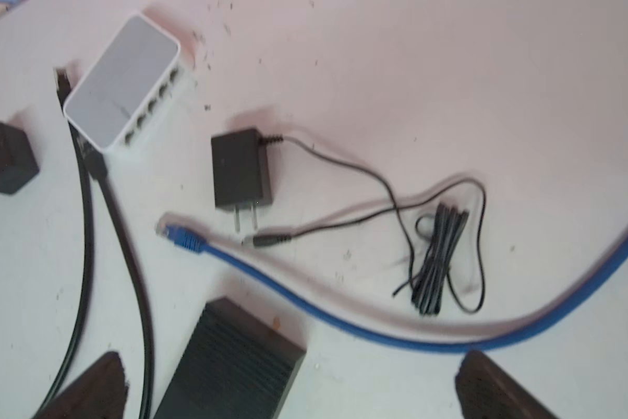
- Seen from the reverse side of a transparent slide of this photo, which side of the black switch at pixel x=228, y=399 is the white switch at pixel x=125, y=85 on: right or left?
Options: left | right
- right
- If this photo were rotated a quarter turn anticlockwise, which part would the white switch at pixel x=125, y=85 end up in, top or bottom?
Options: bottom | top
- bottom
